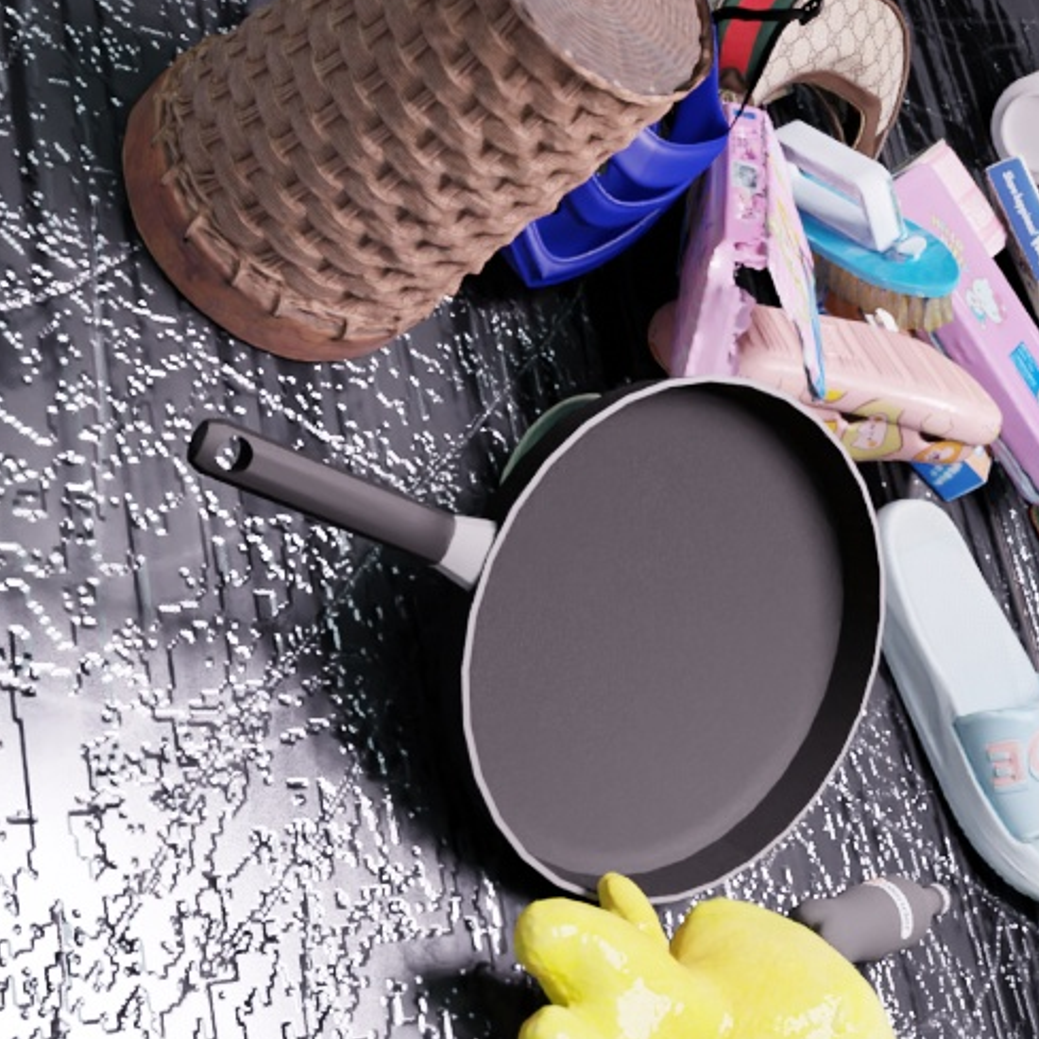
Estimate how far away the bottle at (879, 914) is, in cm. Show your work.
Edge pixels: (821, 938), (947, 891)
True size across the line of sight ≈ 6.4 cm
Size in pixels = √((947 - 821)² + (938 - 891)²) = 134 px
Focal length ≈ 1950 px
Distance from the camera = focal length × true size / size in pixels = 1950 × 6.4 / 134 = 93.1 cm
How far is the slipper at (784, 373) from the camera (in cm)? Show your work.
Edge pixels: (647, 328), (995, 435)
True size across the line of sight ≈ 19.3 cm
Size in pixels = √((995 - 647)² + (435 - 328)²) = 364 px
Distance from the camera = focal length × true size / size in pixels = 1950 × 19.3 / 364 = 103.4 cm
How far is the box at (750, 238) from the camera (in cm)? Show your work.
Edge pixels: (754, 107), (718, 376)
True size across the line of sight ≈ 13.5 cm
Size in pixels = √((754 - 718)² + (376 - 107)²) = 271 px
Distance from the camera = focal length × true size / size in pixels = 1950 × 13.5 / 271 = 97.1 cm
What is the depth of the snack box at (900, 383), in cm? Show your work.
Edge pixels: (823, 298), (1001, 435)
True size across the line of sight ≈ 13.2 cm
Size in pixels = √((1001 - 823)² + (435 - 298)²) = 225 px
Distance from the camera = focal length × true size / size in pixels = 1950 × 13.2 / 225 = 114.4 cm
